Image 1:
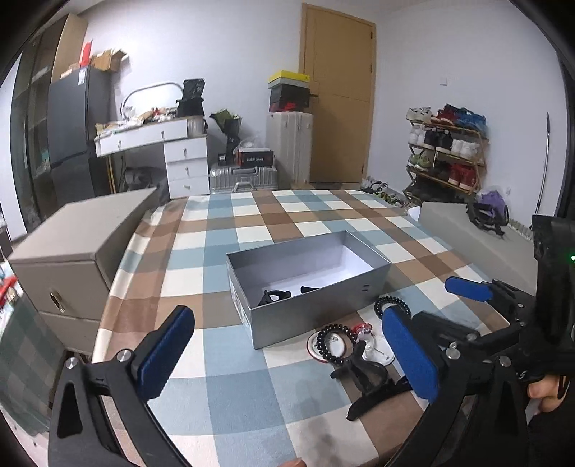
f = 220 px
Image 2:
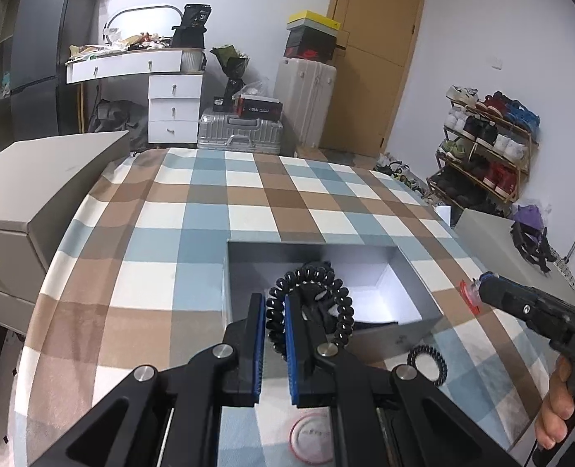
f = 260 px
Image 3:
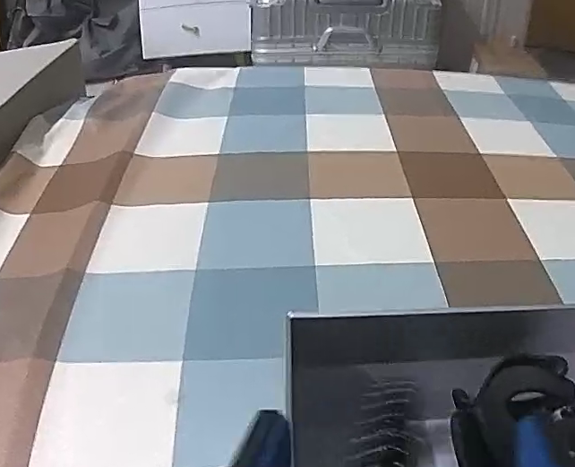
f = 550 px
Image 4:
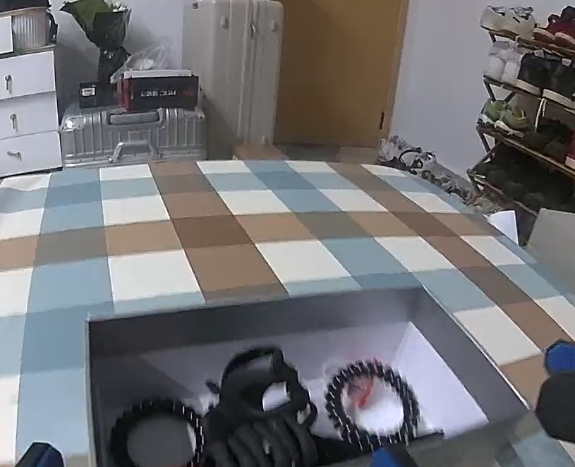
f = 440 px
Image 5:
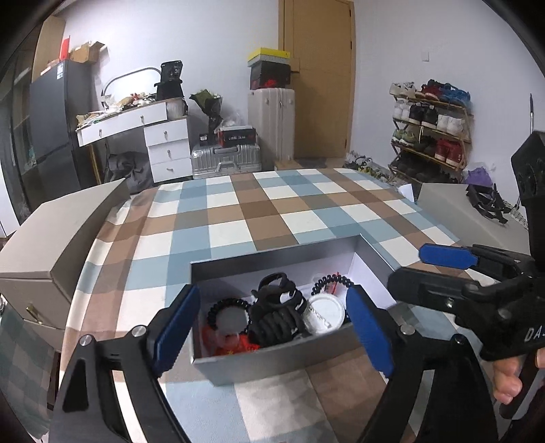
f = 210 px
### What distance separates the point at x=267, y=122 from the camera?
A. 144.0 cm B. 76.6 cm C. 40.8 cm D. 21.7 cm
A. 144.0 cm

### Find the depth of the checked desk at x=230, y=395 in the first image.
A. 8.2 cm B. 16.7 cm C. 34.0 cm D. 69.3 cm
B. 16.7 cm

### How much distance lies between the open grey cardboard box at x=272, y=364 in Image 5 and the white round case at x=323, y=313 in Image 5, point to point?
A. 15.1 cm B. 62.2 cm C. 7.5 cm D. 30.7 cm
C. 7.5 cm

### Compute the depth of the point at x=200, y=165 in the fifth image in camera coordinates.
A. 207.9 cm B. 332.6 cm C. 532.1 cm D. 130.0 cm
D. 130.0 cm

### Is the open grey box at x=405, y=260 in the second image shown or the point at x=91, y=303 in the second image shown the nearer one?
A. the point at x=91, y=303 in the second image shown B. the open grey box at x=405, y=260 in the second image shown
A. the point at x=91, y=303 in the second image shown

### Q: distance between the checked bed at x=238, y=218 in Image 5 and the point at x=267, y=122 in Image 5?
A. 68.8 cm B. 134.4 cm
B. 134.4 cm

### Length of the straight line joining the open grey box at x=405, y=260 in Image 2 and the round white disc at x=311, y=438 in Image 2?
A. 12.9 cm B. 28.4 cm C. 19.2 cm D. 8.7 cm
C. 19.2 cm

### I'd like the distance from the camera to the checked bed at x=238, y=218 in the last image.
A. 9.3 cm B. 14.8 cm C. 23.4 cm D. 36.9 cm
D. 36.9 cm

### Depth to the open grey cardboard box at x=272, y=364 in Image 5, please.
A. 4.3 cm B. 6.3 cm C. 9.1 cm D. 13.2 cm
D. 13.2 cm

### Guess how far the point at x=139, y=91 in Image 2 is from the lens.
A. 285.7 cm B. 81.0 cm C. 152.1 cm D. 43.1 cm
C. 152.1 cm

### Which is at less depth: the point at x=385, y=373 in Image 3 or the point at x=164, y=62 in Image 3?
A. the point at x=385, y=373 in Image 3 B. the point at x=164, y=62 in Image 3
A. the point at x=385, y=373 in Image 3

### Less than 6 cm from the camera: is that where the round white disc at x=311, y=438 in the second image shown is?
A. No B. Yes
A. No

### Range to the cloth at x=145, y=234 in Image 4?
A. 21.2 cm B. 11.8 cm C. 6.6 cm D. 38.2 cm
D. 38.2 cm

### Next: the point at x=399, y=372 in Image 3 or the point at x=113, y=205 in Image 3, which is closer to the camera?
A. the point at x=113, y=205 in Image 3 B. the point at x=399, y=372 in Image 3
B. the point at x=399, y=372 in Image 3

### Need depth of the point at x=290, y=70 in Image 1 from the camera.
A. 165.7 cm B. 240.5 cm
A. 165.7 cm

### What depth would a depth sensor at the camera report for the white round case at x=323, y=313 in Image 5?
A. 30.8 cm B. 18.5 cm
B. 18.5 cm

